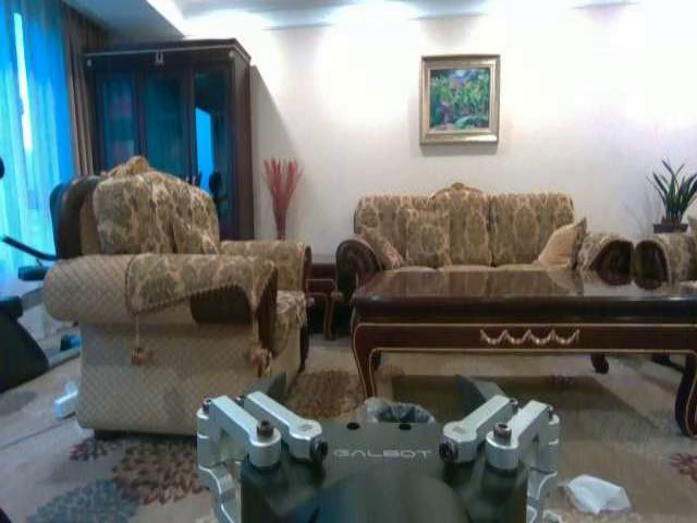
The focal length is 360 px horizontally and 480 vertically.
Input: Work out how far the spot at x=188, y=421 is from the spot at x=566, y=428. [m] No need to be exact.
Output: 1.80
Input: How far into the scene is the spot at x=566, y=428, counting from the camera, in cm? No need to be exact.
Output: 171
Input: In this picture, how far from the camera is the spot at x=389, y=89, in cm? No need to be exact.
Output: 363
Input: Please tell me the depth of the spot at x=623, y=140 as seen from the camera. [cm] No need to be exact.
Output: 346
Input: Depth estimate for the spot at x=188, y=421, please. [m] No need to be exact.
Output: 1.58
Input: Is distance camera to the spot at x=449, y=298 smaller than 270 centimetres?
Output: Yep
